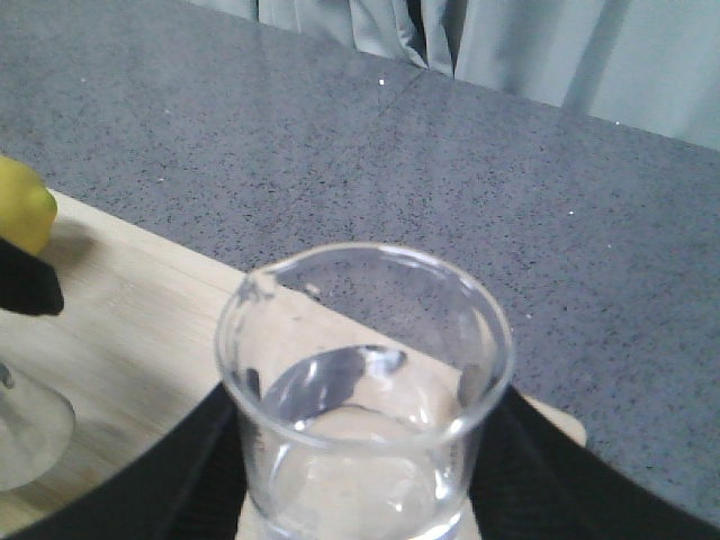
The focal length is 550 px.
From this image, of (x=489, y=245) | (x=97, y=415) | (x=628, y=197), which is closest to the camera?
(x=97, y=415)

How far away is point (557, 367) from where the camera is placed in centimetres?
30.2

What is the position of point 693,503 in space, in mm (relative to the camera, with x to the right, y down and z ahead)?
(151, 113, 255)

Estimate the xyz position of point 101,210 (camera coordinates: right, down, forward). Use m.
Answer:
(-0.174, -0.031, 0.368)

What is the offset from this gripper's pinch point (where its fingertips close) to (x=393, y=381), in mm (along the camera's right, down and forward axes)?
(7, -1, 22)

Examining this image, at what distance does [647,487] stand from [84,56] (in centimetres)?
55.4

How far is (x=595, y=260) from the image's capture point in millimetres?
365

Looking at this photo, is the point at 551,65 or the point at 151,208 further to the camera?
the point at 551,65

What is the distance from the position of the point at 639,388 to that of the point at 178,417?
0.235 m

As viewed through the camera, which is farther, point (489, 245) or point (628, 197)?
point (628, 197)

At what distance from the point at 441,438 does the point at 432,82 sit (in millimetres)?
469

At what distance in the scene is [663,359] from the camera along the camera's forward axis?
1.021ft

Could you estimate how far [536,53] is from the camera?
0.503 m

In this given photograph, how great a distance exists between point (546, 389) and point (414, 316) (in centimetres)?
17.9

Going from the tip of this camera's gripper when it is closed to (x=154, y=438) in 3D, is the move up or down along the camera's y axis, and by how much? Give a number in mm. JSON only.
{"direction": "down", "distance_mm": 47}

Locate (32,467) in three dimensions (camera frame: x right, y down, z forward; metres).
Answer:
(-0.127, 0.080, 0.212)

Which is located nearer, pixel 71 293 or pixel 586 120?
pixel 71 293

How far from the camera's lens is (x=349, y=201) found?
39.2cm

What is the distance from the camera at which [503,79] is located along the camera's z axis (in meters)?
0.519

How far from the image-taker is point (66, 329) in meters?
0.278

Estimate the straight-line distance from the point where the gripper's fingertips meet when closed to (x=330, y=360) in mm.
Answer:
21

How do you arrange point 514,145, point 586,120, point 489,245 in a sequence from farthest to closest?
1. point 586,120
2. point 514,145
3. point 489,245

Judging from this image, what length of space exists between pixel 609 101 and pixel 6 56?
1.822 ft

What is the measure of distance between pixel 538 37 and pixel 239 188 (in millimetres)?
302

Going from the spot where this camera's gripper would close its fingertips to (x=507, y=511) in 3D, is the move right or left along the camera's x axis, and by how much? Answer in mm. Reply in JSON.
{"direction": "right", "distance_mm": 22}

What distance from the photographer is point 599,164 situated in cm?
44.4

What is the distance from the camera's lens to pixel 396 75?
52.9 centimetres
